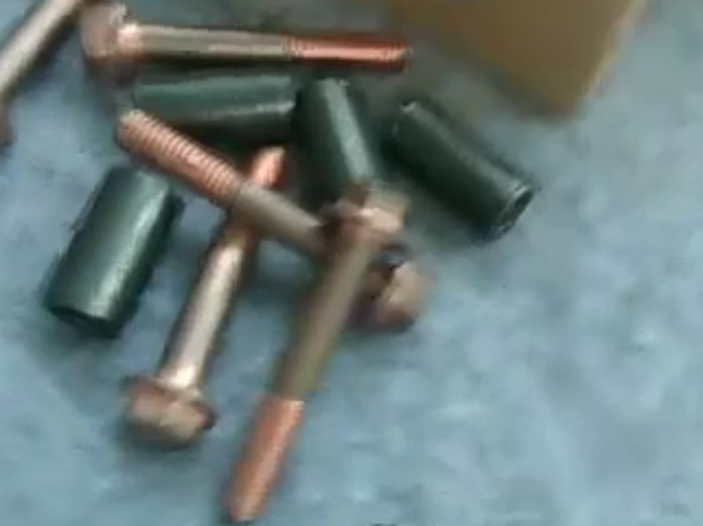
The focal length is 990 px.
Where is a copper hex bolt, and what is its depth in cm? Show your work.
Location: (369, 224)
Edges: (250, 520), (380, 187)
Apparent span = √((380 − 250)² + (520 − 187)²) = 357 px
Actual span ≈ 7.2 cm
Distance = focal length × actual span ÷ apparent span = 990 × 7.2 ÷ 357 = 20.0 cm
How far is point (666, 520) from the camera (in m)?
0.22
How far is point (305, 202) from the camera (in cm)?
22.8
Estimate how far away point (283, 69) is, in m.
0.23
